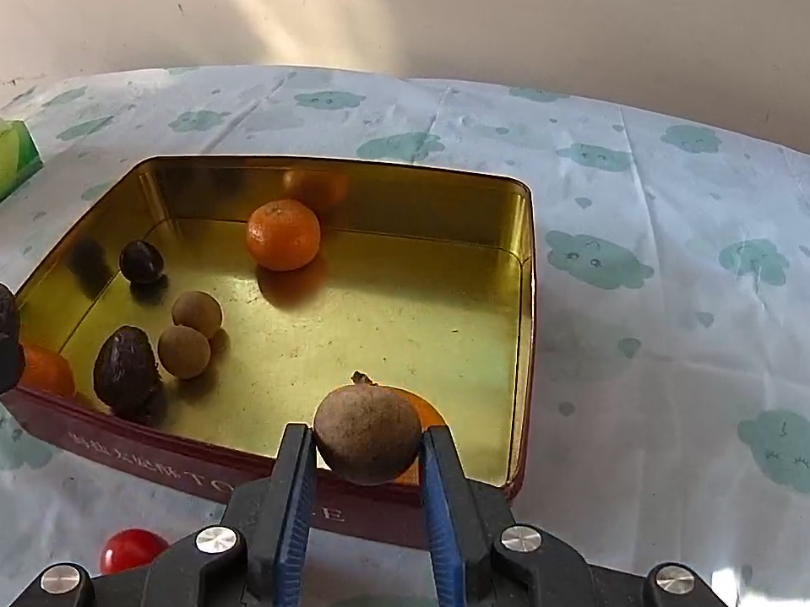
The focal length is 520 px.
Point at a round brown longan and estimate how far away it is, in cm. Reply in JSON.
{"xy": [366, 434], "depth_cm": 11.2}
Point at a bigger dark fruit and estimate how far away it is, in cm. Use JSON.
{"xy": [126, 369], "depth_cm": 21.2}
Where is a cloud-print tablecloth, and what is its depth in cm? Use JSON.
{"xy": [749, 327], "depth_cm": 23.4}
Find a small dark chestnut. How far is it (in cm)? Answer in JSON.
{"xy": [143, 263], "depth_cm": 27.7}
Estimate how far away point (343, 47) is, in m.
0.616
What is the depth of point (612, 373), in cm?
22.4
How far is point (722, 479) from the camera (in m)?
0.177
